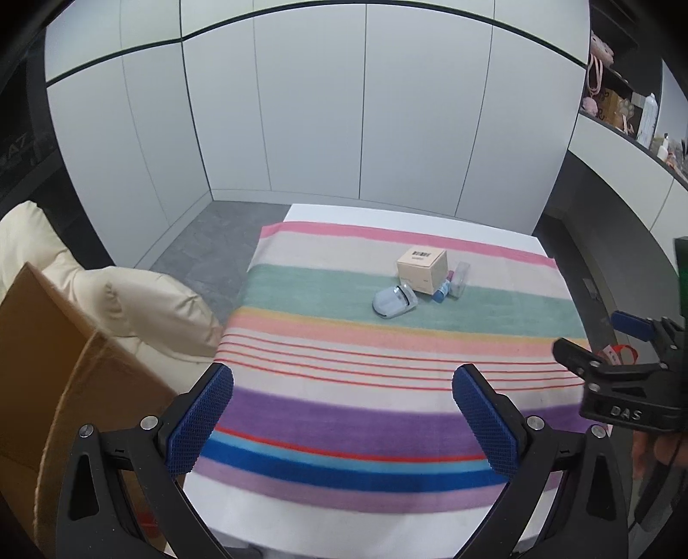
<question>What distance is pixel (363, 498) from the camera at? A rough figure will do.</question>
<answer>Approximately 8 inches.</answer>
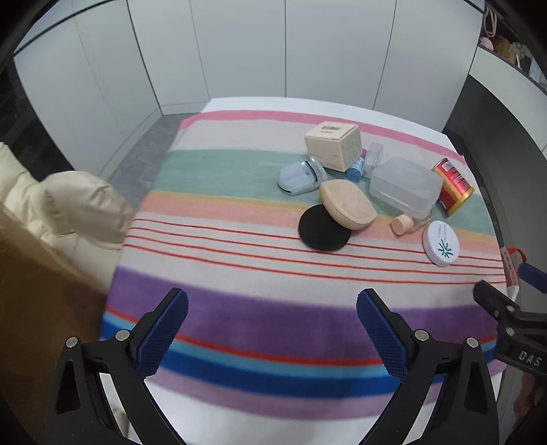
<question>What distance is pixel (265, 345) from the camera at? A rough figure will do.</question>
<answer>Approximately 6 inches.</answer>
